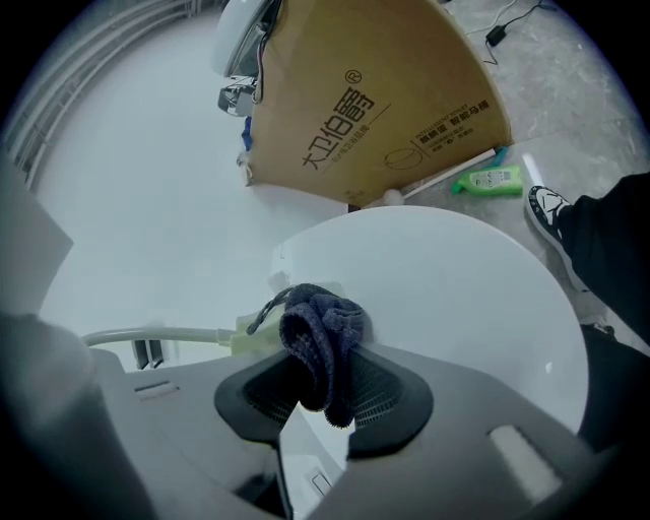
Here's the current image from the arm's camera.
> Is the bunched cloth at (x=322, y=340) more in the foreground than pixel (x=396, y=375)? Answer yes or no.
No
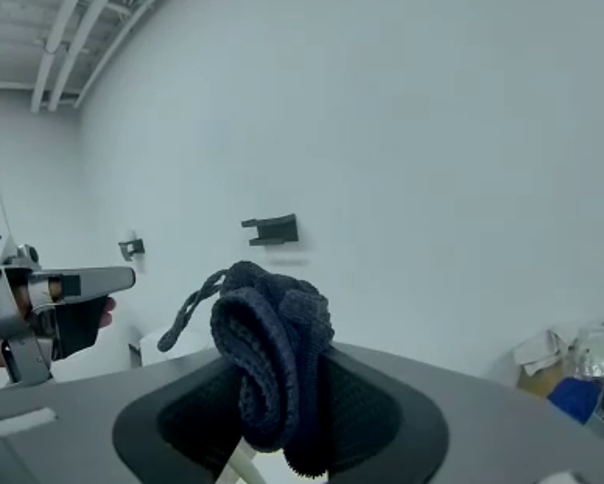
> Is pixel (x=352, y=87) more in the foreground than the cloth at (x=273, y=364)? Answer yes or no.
No
